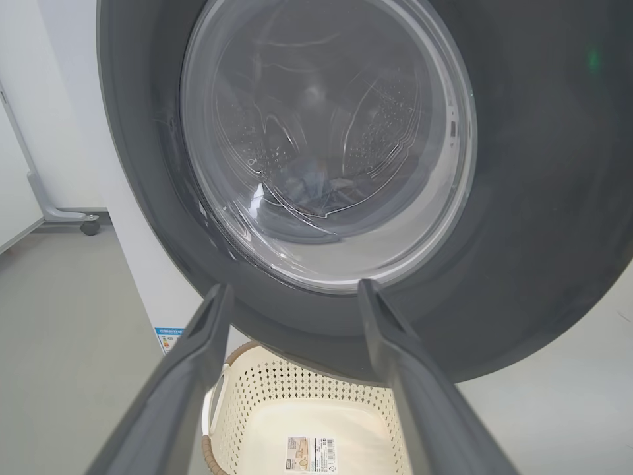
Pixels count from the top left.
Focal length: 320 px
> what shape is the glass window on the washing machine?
the glass window is round.
> Depth to the caster at pixel (90, 228), please.
875 millimeters
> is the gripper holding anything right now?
no, there's nothing between its two open fingers.
> Guess how far the spot at pixel (23, 193) is from the lens.
817 millimeters
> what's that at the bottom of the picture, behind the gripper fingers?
a cream laundry basket with holes
